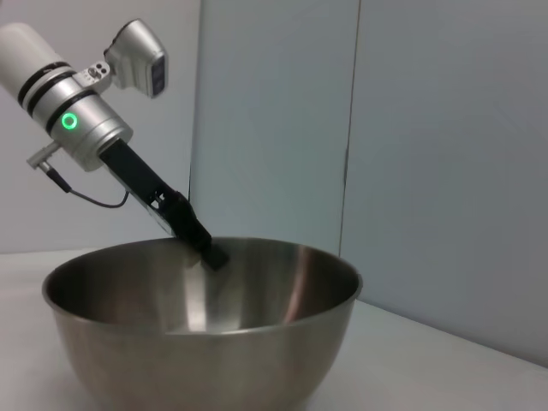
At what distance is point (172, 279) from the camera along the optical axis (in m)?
0.453

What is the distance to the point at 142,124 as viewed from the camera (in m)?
0.917

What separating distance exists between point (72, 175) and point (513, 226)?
66.0 centimetres

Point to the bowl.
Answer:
[198, 343]

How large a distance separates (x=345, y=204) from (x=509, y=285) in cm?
24.0

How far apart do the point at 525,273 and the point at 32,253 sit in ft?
2.294

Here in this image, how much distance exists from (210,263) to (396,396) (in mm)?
193

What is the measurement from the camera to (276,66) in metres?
0.810

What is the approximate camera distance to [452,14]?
1.899 feet

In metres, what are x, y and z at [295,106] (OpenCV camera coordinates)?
(0.024, -0.151, 0.779)

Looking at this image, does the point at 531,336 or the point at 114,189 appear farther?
the point at 114,189

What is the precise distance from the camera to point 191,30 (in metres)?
0.953

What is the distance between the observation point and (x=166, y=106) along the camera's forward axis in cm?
94.2

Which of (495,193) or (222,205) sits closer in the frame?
(495,193)

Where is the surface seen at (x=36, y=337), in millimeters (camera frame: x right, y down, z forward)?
(-227, 122, 488)

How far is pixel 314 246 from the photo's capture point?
75.9 cm

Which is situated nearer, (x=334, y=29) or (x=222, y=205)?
(x=334, y=29)

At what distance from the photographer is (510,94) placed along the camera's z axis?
0.532 metres
